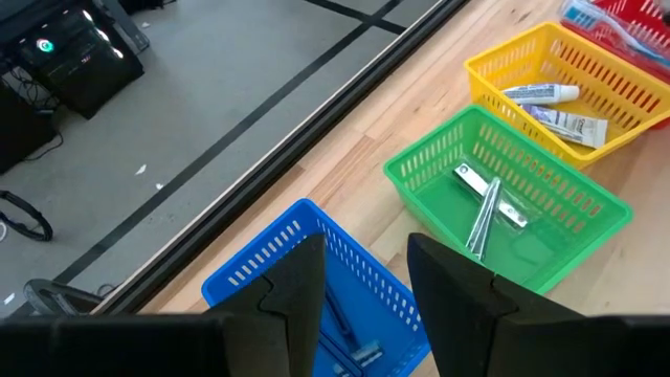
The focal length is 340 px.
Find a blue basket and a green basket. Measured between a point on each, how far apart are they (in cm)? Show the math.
Blue basket: pixel (361, 287), depth ≈ 29.7 cm
Green basket: pixel (514, 199), depth ≈ 31.2 cm
Offset in the image plane ≈ 16.2 cm
Depth offset = 31.2 − 29.7 = 1.5 cm
Straight-line distance = √(offset in the image plane² + depth offset²) = √(16.2² + 1.5²) = 16.3 cm
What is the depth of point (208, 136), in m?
1.663
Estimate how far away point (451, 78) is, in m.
0.417
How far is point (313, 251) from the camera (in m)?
0.090
